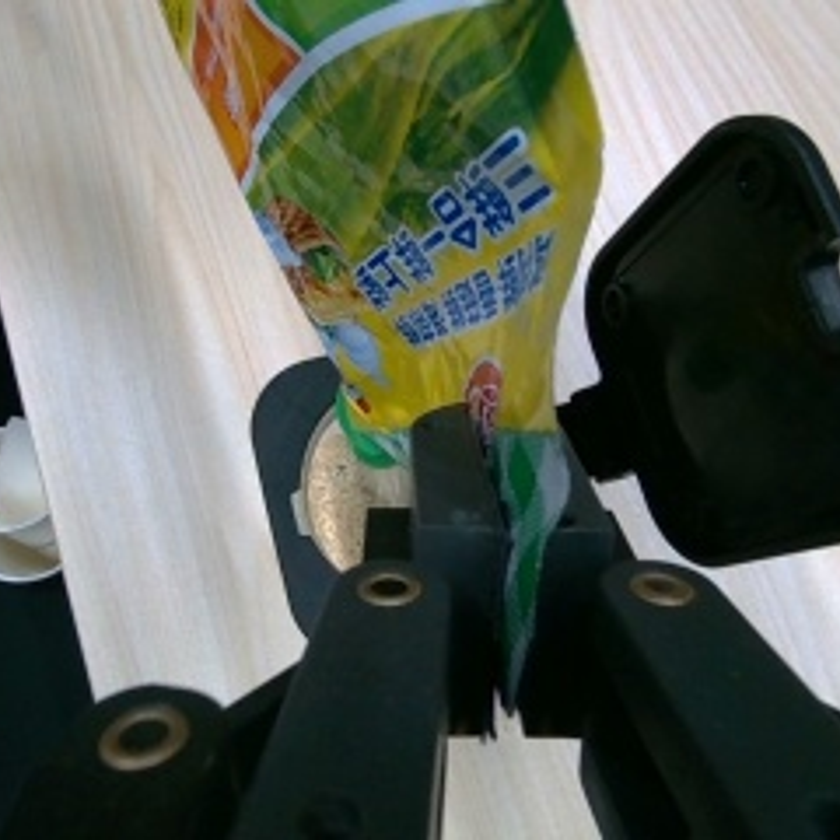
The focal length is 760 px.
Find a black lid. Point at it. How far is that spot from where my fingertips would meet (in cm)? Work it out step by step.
Where the fingertips would meet: pixel (472, 463), depth ≈ 11.2 cm
Black lid: pixel (761, 407), depth ≈ 13.5 cm
Forward = object depth - fingertip depth = 13.5 - 11.2 = 2.3 cm
Right of the fingertips ≈ 5.4 cm
Down from the fingertips ≈ -0.9 cm
Straight-line distance = sqrt(forward^2 + right^2 + down^2) = sqrt(2.3^2 + 5.4^2 + (-0.9)^2) = 5.9 cm
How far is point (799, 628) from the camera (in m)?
0.26
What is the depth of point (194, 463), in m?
0.27
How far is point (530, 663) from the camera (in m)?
0.08
